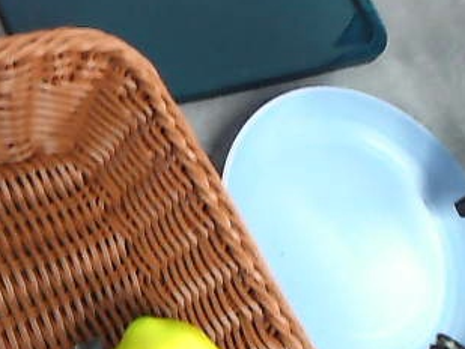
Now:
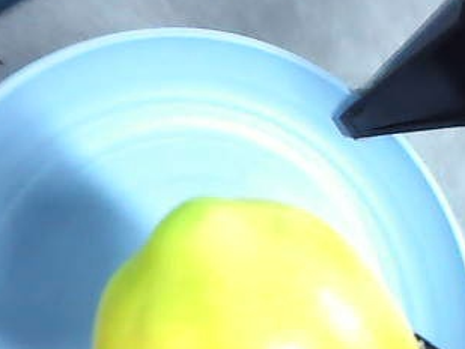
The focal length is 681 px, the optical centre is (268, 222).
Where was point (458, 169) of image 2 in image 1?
out of view
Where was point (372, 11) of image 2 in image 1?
out of view
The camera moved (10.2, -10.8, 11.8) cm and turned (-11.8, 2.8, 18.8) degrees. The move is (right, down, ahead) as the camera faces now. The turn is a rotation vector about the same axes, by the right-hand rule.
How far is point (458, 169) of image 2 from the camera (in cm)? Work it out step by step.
Same point in image 1: out of view, so can't triangulate
Estimated depth ≈ 41.7 cm
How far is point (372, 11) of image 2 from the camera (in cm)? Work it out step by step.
Same point in image 1: out of view, so can't triangulate
Estimated depth ≈ 43.6 cm
